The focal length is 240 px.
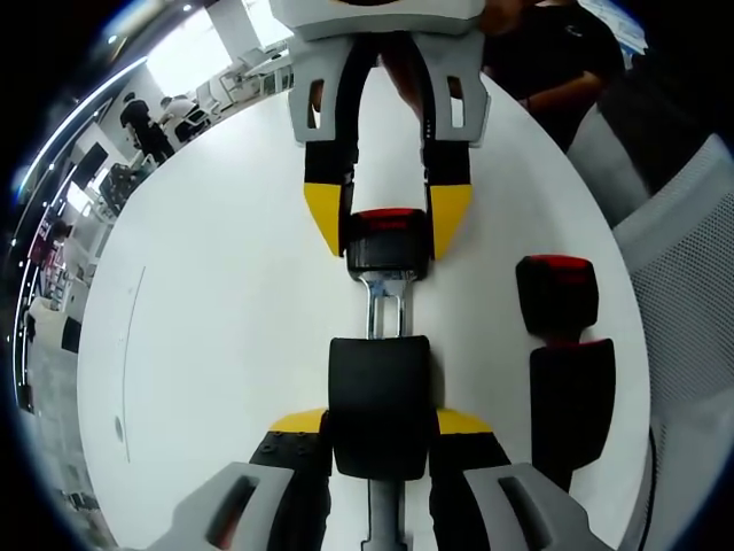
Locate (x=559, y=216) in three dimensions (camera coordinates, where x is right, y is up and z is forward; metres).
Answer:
(0.149, 0.062, 0.152)

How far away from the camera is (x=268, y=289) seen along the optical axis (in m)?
0.17

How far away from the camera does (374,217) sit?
140mm

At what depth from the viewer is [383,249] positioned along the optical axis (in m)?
0.14

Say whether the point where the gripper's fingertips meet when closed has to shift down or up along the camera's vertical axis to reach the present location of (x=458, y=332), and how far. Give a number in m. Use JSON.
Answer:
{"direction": "up", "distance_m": 0.035}

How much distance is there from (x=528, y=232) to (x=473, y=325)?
0.281 feet

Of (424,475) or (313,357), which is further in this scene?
(313,357)

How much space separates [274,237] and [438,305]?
144 millimetres

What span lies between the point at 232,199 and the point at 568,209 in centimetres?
34.4

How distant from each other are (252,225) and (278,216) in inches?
1.13

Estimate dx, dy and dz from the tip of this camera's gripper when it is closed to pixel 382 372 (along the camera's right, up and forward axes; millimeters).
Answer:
(-1, 21, -7)

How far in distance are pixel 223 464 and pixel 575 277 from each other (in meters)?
0.27

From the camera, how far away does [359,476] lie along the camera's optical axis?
0.10 metres

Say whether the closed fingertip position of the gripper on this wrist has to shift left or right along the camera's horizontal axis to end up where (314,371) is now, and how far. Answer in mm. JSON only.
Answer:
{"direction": "left", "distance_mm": 43}

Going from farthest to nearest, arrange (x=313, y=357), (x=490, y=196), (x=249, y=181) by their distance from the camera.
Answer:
(x=249, y=181), (x=490, y=196), (x=313, y=357)

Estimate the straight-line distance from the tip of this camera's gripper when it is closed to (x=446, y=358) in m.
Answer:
0.04

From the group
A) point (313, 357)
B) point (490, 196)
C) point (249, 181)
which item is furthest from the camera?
point (249, 181)

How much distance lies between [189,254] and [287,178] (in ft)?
0.46

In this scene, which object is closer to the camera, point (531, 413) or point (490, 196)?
point (531, 413)

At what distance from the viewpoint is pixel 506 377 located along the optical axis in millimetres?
122

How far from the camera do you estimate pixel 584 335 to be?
116 millimetres

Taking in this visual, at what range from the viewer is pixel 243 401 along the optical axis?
0.470 ft

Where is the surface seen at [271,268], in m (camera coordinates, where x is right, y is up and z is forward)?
(-0.084, 0.019, 0.179)

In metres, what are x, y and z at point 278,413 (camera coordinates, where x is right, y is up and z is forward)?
(-0.066, -0.080, 0.137)

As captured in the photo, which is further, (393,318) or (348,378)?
(393,318)

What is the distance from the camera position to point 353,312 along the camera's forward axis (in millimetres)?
154

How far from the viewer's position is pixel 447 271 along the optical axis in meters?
0.15
